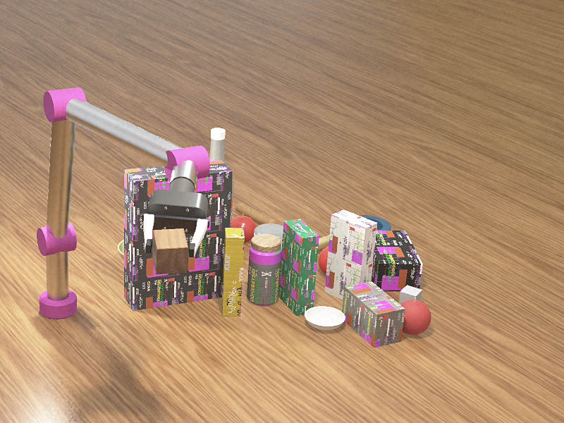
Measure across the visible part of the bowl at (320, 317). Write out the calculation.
Actual size ≈ 7.9 cm
Edges: (305, 317), (345, 317)
Size in the image = 345 - 305 = 40 px
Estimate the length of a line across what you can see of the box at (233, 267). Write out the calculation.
Actual size ≈ 18.2 cm
Edges: (231, 315), (235, 227)
Size in the image = sqrt((235 - 231)^2 + (315 - 227)^2) = 88 px
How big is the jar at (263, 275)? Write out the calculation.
Actual size ≈ 14.6 cm
Edges: (261, 305), (266, 234)
Size in the image = sqrt((266 - 261)^2 + (305 - 234)^2) = 71 px
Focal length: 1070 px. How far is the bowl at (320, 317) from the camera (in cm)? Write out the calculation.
Distance from the camera = focal length * actual size / size in the image = 1070 * 7.9 / 40 = 211.3 cm
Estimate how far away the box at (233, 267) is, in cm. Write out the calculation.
Distance from the camera = focal length * actual size / size in the image = 1070 * 18.2 / 88 = 221.3 cm
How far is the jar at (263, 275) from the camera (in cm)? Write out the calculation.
Distance from the camera = focal length * actual size / size in the image = 1070 * 14.6 / 71 = 220.0 cm
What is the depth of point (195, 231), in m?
1.638
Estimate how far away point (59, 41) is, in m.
3.971
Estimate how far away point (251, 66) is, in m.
3.819
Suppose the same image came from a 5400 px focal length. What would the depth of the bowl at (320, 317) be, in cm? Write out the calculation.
Distance from the camera = focal length * actual size / size in the image = 5400 * 7.9 / 40 = 1066.5 cm
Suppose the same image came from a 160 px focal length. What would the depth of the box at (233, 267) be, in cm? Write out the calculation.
Distance from the camera = focal length * actual size / size in the image = 160 * 18.2 / 88 = 33.1 cm
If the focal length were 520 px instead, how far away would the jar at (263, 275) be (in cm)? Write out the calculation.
Distance from the camera = focal length * actual size / size in the image = 520 * 14.6 / 71 = 106.9 cm
